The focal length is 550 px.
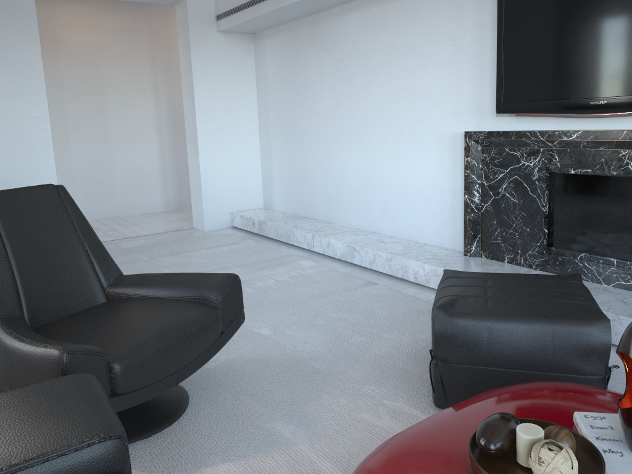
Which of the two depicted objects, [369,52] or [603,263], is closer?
[603,263]

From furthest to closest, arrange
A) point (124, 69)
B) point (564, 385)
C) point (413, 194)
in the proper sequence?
point (124, 69)
point (413, 194)
point (564, 385)

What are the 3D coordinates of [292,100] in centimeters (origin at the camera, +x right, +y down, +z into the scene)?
(-21, -104, 495)

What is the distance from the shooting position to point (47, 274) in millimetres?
2020

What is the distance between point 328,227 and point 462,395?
8.88ft

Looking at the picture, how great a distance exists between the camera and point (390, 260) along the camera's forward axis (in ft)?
11.5

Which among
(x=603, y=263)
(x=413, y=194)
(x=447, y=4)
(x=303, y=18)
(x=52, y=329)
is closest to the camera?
(x=52, y=329)

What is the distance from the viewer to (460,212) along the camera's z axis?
3.48 metres

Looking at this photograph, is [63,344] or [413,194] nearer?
[63,344]

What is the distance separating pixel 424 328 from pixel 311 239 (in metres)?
1.76

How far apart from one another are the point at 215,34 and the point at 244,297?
298cm

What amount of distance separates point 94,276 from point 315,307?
1.26 m

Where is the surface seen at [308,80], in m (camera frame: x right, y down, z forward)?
(-0.06, -1.16, 4.70)

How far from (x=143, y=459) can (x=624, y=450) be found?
1.33 m

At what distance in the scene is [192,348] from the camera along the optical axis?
1873 mm

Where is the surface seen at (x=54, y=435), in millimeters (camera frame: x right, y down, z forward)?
(-535, 450, 1117)

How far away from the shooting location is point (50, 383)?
4.25ft

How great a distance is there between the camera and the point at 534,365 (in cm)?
177

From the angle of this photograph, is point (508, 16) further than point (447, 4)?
No

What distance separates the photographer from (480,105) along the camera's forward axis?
3.24 m

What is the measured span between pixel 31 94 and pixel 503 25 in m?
3.60

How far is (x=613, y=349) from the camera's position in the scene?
2.34 meters

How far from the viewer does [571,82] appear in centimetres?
264
